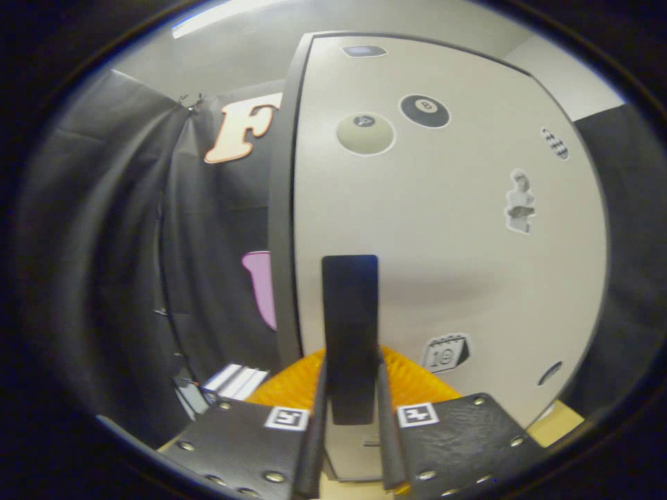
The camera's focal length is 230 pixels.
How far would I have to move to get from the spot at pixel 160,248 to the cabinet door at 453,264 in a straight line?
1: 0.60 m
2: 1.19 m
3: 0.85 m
3
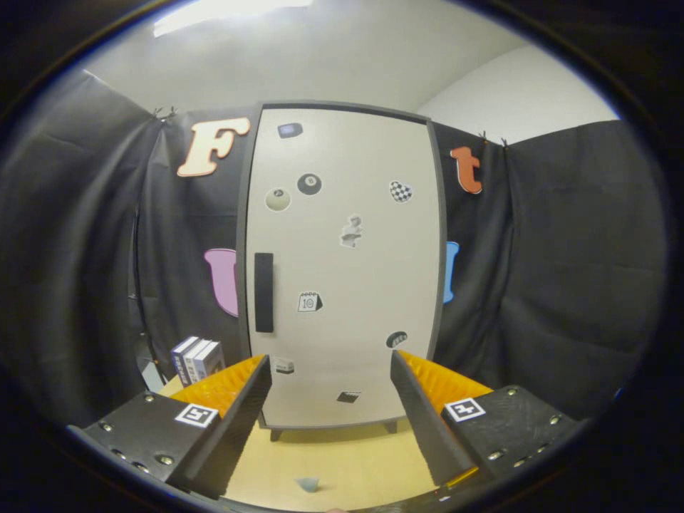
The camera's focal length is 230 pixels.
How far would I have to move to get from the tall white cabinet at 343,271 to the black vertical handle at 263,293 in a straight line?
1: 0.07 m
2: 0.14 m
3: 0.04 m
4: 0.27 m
2
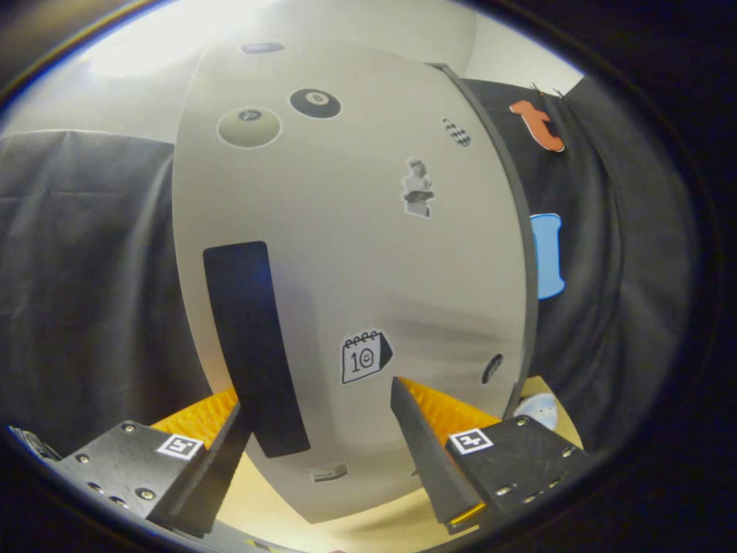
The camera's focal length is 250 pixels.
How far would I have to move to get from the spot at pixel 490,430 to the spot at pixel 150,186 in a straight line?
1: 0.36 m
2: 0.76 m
2
